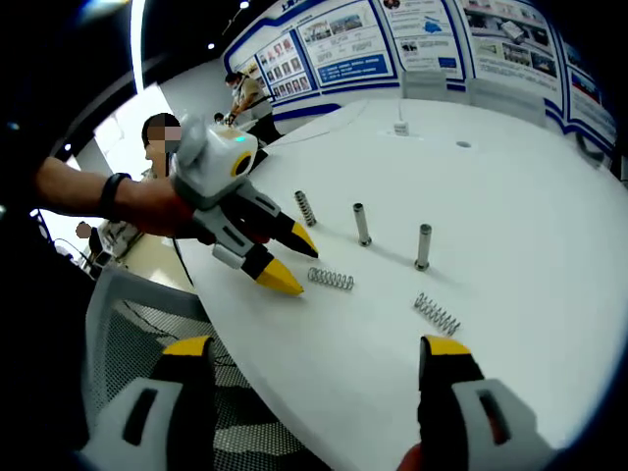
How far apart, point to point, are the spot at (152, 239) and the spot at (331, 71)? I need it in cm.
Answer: 374.0 centimetres.
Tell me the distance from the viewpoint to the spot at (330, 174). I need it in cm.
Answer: 41.5 centimetres.
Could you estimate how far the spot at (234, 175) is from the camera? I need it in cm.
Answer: 16.9 centimetres.
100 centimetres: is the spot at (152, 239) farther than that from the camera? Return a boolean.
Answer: True
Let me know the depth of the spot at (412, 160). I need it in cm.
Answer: 36.6 centimetres.
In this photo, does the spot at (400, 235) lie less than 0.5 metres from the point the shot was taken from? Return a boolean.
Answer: True
